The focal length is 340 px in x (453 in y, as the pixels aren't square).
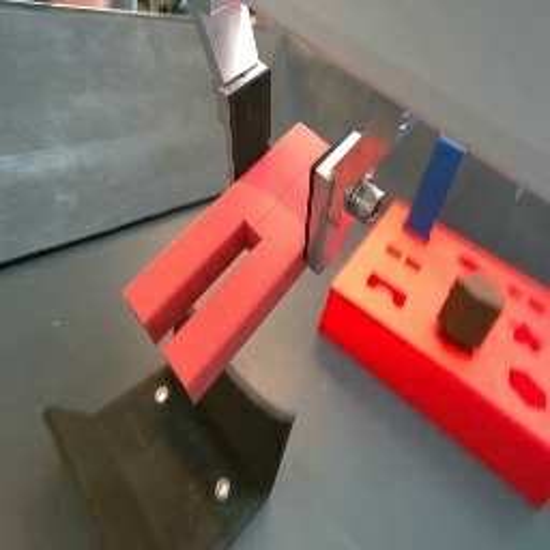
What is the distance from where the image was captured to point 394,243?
0.425 meters

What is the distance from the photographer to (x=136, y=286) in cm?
12.3

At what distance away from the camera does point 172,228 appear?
1.417 feet

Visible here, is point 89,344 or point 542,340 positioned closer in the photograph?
point 89,344

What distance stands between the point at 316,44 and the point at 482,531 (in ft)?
1.047

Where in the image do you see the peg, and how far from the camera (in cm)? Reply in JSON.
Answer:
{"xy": [473, 308], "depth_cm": 29.6}

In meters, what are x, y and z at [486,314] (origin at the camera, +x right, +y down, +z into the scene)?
(0.192, 0.026, 0.294)

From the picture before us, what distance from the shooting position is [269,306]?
0.421ft

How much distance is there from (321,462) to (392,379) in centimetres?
10.9

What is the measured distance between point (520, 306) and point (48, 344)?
19.87 inches

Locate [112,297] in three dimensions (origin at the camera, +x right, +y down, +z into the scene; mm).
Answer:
(-157, 17, 337)

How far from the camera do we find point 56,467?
230 millimetres

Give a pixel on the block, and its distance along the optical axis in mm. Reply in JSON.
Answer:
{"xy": [441, 183], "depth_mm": 411}

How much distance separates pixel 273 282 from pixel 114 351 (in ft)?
0.746

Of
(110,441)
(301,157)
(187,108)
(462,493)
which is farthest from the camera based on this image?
(187,108)

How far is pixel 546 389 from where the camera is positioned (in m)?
0.312

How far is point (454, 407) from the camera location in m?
0.308

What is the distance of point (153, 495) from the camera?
22.6cm

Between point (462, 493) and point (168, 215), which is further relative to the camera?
point (168, 215)
